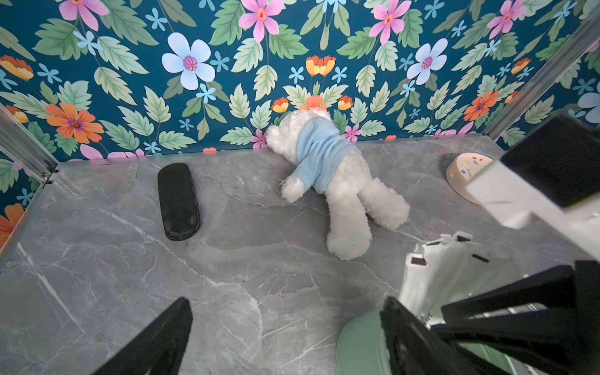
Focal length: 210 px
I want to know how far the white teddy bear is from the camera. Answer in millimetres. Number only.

377

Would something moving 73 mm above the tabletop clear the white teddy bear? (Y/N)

N

